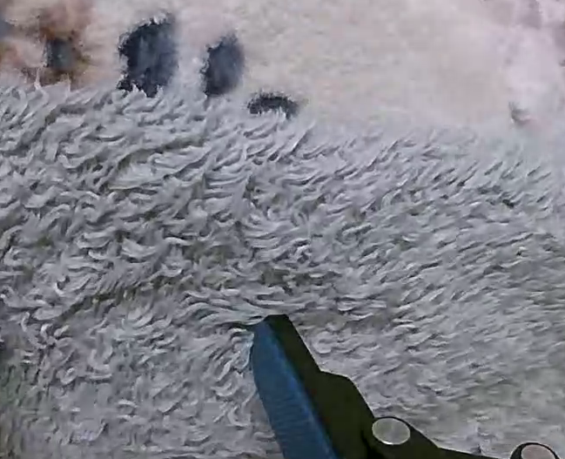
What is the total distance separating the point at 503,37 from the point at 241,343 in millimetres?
145

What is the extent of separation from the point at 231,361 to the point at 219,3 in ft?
0.292

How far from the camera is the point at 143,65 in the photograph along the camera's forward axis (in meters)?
0.120

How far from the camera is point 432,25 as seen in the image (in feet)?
0.533

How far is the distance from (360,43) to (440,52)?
0.109ft

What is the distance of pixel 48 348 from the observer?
0.363 ft

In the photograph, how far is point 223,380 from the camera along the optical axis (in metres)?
0.128

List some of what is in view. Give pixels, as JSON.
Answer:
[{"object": "grey fluffy pants", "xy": [105, 205]}]

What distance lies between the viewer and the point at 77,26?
112 mm

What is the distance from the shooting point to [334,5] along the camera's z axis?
0.472ft

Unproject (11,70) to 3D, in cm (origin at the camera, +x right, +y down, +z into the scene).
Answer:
(-6.0, -3.6, 10.6)

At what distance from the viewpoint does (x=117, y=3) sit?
0.116 meters

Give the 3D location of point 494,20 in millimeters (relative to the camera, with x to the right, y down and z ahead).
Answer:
(83, -72, 179)

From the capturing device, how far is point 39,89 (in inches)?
4.32
